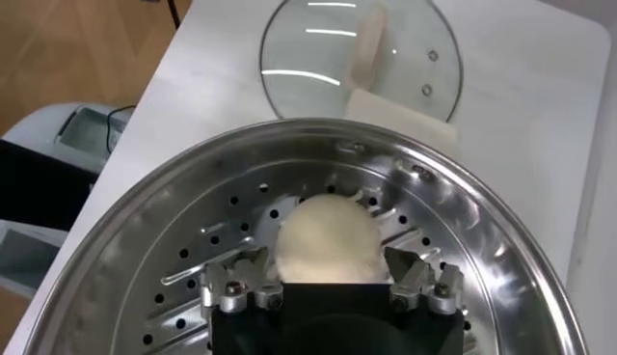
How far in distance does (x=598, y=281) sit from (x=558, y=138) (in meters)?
0.190

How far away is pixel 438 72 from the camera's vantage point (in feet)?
1.470

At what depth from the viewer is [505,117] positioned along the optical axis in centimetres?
44.0

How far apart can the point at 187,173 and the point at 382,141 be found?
0.389ft

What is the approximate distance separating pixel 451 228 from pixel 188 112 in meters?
0.351

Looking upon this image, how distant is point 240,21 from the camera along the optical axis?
1.481 feet

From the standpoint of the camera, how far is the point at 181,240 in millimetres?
239

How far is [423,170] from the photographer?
20.0 cm

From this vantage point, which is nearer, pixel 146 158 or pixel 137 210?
pixel 137 210

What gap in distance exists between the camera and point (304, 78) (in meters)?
0.434

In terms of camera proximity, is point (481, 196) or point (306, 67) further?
point (306, 67)

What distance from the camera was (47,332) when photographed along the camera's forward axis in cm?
16.5

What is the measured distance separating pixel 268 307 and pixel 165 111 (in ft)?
1.176

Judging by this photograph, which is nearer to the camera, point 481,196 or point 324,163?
point 481,196

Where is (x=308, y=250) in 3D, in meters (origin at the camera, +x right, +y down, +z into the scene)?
(-0.003, 0.052, 0.230)

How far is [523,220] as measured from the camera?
0.412 metres

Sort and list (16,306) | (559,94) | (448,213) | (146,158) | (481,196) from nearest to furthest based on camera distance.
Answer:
(481,196)
(448,213)
(146,158)
(559,94)
(16,306)

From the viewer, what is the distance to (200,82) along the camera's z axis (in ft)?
1.410

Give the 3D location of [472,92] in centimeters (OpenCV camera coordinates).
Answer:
(22.8, -12.3, 44.5)

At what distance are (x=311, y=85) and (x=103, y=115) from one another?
2.714ft

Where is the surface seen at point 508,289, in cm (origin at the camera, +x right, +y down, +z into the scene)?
(12.3, 6.9, 19.5)

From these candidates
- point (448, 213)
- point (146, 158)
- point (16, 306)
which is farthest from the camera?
point (16, 306)

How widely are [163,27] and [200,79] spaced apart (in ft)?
3.504
